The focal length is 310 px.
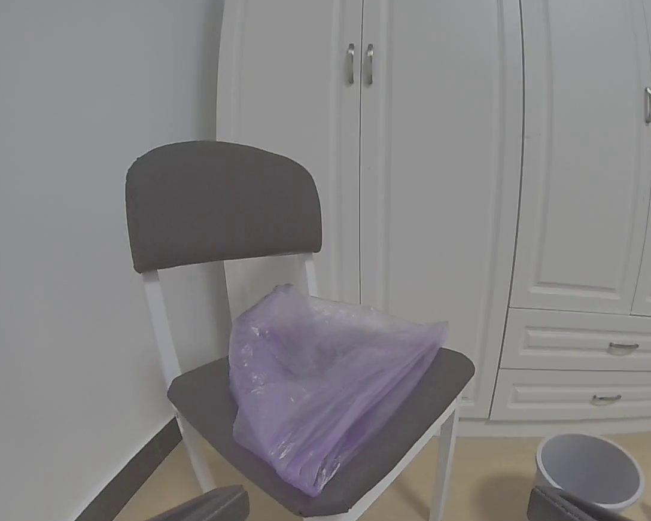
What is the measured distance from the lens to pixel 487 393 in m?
0.761

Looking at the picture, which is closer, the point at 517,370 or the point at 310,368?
the point at 310,368

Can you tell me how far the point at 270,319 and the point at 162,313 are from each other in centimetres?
21.8

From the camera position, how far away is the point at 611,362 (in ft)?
2.099

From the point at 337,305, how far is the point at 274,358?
0.216 metres

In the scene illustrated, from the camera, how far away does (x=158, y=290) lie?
19.01 inches

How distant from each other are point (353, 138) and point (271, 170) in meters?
0.266

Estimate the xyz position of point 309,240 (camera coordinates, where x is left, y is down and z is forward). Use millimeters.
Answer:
(36, -43, 687)

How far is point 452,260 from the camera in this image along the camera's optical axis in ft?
2.455

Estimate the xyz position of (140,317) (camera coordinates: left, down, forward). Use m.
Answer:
(0.541, 0.138, 0.850)

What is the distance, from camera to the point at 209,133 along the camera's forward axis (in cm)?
112.2

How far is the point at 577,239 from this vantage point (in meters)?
0.651

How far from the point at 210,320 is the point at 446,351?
91.1 centimetres

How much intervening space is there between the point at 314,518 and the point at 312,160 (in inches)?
30.07

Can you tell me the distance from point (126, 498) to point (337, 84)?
1.212 metres

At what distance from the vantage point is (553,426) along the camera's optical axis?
0.714 metres

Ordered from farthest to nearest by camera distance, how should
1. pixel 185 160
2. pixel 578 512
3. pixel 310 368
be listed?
pixel 185 160 > pixel 310 368 > pixel 578 512

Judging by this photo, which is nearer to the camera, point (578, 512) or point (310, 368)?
point (578, 512)

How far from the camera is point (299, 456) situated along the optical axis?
0.708ft

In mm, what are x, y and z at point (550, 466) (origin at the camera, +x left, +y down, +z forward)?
(-485, 433, 459)

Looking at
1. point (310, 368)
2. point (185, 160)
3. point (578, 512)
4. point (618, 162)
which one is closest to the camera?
point (578, 512)

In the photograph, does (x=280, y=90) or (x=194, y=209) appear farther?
(x=280, y=90)

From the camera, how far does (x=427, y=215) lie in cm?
75.2
